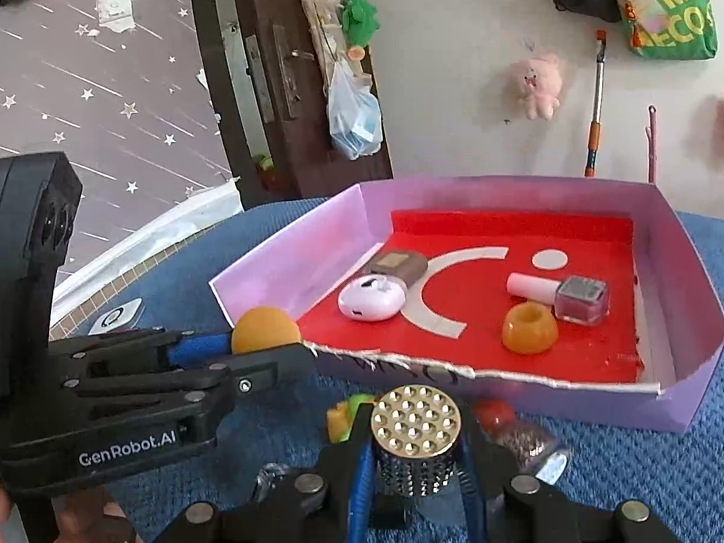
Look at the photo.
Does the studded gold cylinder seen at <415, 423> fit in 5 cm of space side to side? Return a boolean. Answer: True
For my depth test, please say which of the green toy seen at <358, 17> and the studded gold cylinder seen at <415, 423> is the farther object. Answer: The green toy.
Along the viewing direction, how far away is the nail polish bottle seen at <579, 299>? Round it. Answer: ~23 cm.
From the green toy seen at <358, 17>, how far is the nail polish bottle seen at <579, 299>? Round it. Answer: ~119 cm.
